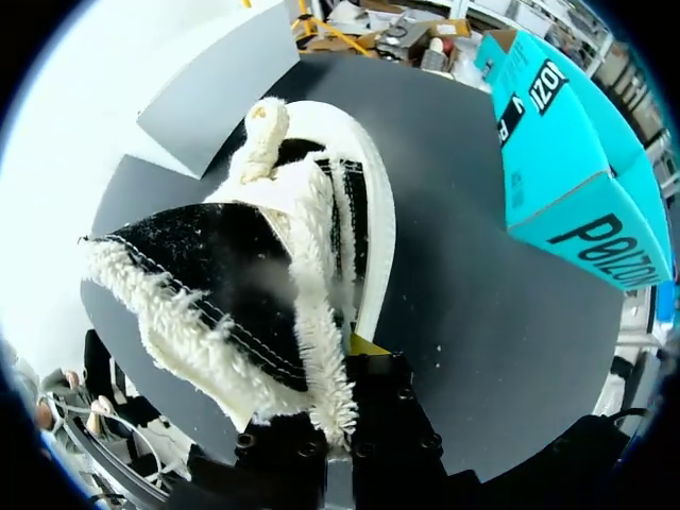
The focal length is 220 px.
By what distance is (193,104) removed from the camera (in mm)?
183

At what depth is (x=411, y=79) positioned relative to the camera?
0.881 ft

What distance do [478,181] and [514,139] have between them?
8.0 cm

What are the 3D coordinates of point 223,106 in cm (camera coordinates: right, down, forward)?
(-16.3, -20.1, 23.0)

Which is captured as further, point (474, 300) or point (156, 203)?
point (156, 203)

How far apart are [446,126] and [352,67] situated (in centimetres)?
19.4

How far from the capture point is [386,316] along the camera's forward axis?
0.663ft

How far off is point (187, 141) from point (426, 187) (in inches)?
11.62

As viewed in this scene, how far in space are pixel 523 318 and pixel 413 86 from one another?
351mm

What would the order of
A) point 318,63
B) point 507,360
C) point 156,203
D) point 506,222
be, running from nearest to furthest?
point 507,360
point 506,222
point 156,203
point 318,63

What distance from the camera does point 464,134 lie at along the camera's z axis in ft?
0.783

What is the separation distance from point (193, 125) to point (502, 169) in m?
0.398

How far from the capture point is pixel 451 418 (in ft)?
0.554

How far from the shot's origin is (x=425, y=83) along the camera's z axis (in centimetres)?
26.5

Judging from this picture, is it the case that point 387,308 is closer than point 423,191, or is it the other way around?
point 387,308

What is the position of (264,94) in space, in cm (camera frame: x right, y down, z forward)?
(-12.8, -25.9, 28.4)

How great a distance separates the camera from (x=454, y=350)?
18.7 cm

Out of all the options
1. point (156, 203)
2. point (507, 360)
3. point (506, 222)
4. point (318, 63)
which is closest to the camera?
point (507, 360)

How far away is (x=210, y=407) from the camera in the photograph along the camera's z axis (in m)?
0.191

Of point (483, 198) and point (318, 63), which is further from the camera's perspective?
point (318, 63)

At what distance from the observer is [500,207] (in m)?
0.213

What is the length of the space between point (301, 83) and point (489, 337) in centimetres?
43.3

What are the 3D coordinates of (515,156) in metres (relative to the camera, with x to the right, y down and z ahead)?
(0.205, -0.113, 0.189)
